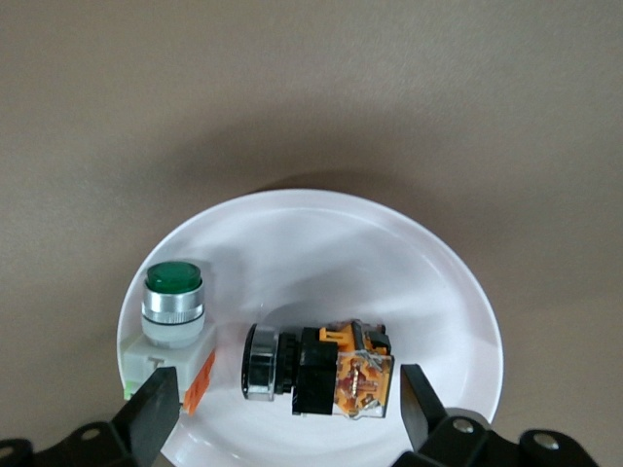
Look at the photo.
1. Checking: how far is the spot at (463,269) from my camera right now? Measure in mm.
168 millimeters.
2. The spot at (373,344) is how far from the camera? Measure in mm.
179 millimeters.
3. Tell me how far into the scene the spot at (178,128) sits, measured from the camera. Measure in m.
0.173 meters.
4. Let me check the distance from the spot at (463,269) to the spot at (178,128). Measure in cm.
14.5 centimeters.
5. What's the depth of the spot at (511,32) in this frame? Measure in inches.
6.0 inches.
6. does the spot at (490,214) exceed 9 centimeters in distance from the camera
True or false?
True.
